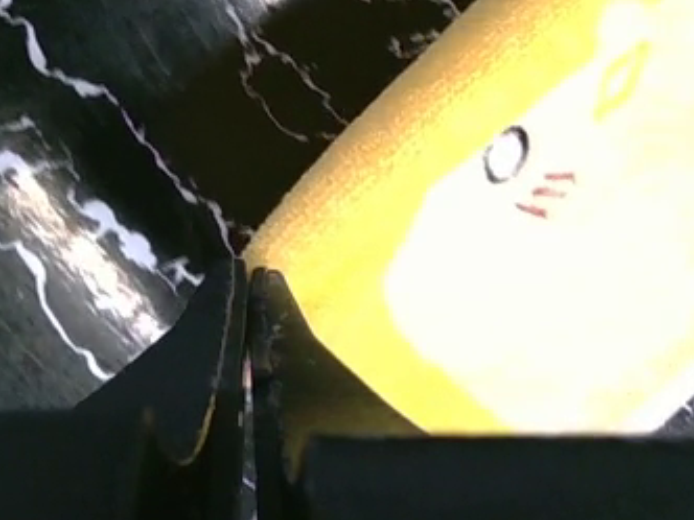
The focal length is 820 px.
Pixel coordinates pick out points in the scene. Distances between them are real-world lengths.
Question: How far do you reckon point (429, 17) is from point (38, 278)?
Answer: ~144 mm.

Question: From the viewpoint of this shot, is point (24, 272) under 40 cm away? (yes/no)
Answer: Yes.

